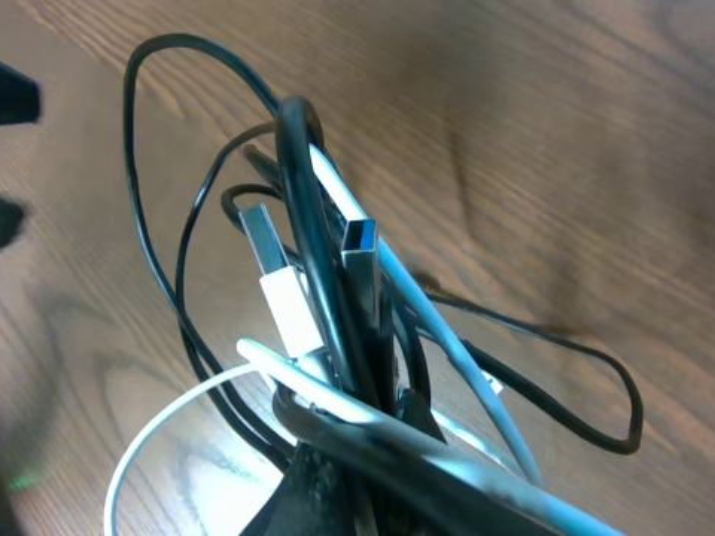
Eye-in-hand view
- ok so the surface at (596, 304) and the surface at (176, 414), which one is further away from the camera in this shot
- the surface at (176, 414)
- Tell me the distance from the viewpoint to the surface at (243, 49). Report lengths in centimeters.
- approximately 43.2 cm
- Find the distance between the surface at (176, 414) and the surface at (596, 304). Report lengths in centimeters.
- approximately 32.3 cm
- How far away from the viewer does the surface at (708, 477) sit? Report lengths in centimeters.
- approximately 27.0 cm
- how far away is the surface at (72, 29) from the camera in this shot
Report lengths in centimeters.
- approximately 51.2 cm
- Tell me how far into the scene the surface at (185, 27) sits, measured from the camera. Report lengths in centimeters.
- approximately 46.0 cm
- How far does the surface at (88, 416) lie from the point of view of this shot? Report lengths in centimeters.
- approximately 41.6 cm
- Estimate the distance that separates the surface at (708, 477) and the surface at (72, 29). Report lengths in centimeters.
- approximately 67.2 cm
